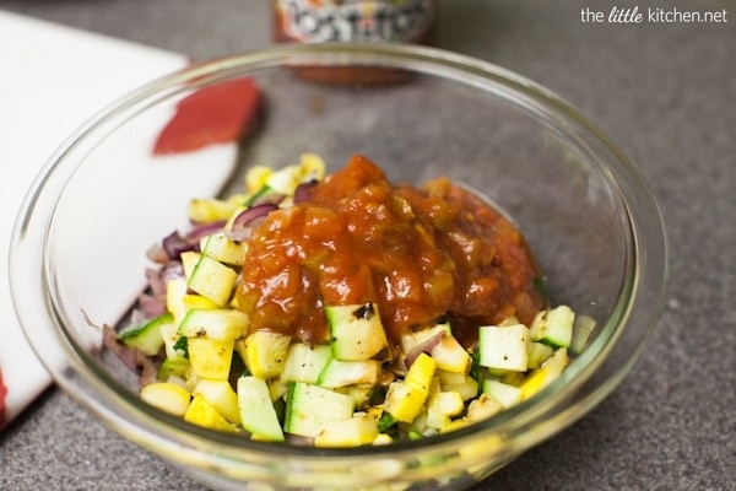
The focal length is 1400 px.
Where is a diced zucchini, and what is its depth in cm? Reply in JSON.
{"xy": [314, 409], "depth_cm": 46.6}
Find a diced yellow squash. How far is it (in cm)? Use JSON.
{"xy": [411, 389], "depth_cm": 46.4}
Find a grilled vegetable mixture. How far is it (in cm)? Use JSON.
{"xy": [345, 312], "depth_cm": 46.7}
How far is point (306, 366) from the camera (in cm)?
47.8
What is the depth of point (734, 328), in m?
0.570
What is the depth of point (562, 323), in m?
0.499
